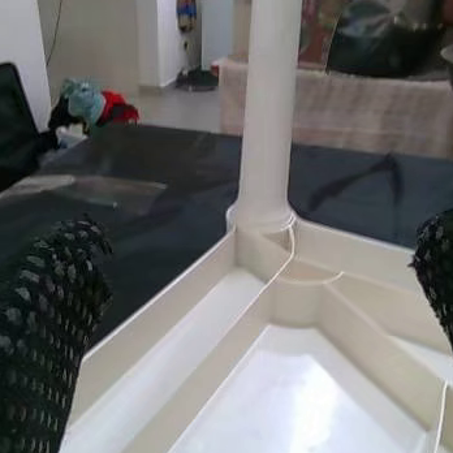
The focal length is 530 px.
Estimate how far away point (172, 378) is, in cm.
27.6
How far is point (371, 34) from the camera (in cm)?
103.9
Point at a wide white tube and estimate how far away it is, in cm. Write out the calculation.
Pixel: (262, 208)
Edges: (248, 73), (296, 76)
Apparent size = √((296 − 248)² + (76 − 73)²) = 48 px
Real size ≈ 3.1 cm
Depth = focal length × real size / apparent size = 530 × 3.1 / 48 = 34.2 cm
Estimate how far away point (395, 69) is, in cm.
107.3
